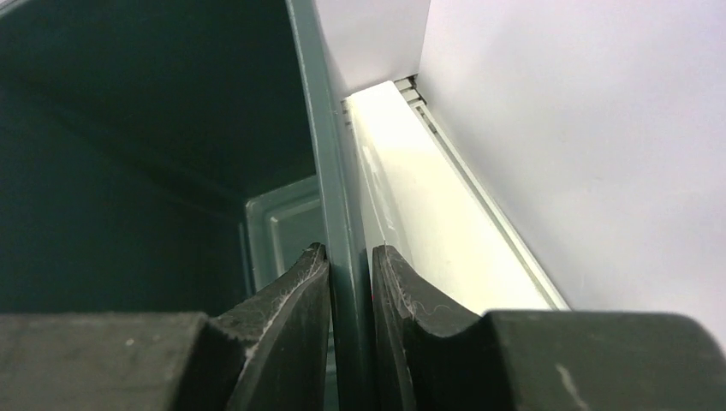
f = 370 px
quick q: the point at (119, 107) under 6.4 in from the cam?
no

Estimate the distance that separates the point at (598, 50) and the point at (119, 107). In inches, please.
Somewhere around 17.5 in.

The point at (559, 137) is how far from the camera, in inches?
Somewhere near 17.9 in.

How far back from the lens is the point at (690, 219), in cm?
Depth: 34.7 cm.

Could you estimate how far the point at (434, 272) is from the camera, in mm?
Depth: 534 mm.

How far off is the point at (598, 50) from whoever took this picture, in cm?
Maybe 36.5 cm.

